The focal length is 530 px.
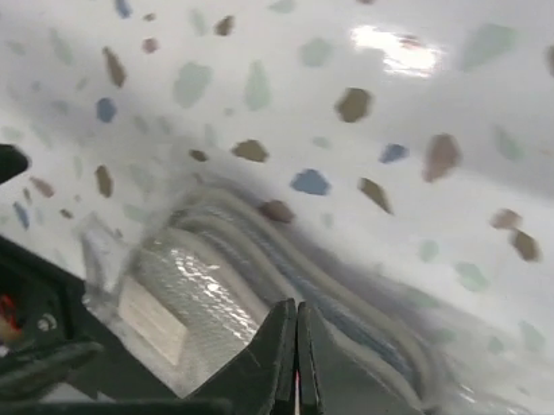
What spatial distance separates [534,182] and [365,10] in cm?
8.5

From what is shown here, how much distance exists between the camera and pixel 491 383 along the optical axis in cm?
23.0

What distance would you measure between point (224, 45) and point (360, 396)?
0.181 metres

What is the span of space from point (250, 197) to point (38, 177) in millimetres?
163

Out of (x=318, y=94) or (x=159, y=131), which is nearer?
(x=318, y=94)

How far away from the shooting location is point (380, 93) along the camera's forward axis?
20.1 centimetres

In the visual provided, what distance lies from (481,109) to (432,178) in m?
0.033

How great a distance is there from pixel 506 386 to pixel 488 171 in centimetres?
10.2

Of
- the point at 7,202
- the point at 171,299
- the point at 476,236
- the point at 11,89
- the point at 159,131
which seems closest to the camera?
the point at 476,236

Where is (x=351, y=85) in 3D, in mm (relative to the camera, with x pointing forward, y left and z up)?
(206, -29, 46)

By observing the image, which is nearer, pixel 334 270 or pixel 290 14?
pixel 290 14

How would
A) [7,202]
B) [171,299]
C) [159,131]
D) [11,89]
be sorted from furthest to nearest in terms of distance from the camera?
[7,202] > [11,89] > [159,131] > [171,299]

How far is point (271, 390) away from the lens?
82 millimetres

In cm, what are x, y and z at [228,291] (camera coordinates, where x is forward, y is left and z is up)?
(22.3, 2.0, -3.6)

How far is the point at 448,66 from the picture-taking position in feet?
0.604

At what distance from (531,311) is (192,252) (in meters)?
0.142

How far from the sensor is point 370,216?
0.742 ft

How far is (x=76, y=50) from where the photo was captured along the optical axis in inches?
10.86

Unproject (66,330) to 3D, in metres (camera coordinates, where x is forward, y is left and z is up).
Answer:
(0.400, 0.159, -0.093)

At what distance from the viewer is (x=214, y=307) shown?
8.88 inches

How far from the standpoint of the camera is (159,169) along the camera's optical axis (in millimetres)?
282

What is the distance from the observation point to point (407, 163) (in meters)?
0.207

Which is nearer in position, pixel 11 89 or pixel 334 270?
pixel 334 270
